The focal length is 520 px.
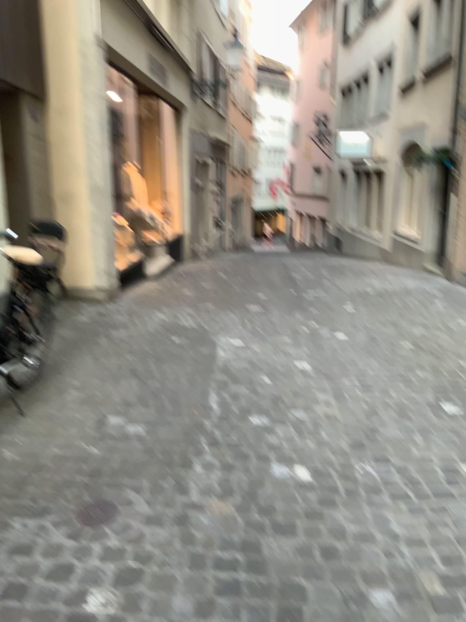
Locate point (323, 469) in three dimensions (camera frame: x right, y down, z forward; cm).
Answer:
(44, 80, 259)

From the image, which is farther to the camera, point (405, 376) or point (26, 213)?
point (405, 376)

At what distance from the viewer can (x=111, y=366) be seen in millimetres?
3869

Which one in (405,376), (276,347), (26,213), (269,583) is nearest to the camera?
(269,583)

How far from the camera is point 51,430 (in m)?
2.87

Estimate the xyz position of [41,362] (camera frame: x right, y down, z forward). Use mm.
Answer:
(-1365, 374, 3676)

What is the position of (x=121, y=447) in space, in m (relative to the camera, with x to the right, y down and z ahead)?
(-0.59, 0.72, 2.72)

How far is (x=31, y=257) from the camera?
3.11m

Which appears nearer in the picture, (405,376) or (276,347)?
(405,376)

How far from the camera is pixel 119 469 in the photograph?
99.1 inches

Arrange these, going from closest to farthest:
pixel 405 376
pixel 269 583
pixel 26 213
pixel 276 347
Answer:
pixel 269 583 < pixel 26 213 < pixel 405 376 < pixel 276 347

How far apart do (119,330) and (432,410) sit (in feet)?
9.21

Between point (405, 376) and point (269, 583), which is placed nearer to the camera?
point (269, 583)

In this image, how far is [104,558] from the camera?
1.93 m

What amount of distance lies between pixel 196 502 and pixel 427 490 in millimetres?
1074

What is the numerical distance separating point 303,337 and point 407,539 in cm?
286

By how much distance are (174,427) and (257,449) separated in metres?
0.51

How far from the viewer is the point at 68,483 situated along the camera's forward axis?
2.39m

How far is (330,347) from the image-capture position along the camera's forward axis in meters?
4.57

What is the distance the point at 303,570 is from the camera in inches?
74.8

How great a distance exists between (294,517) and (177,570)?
1.86 feet

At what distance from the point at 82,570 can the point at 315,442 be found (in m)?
1.42

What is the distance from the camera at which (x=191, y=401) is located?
333cm
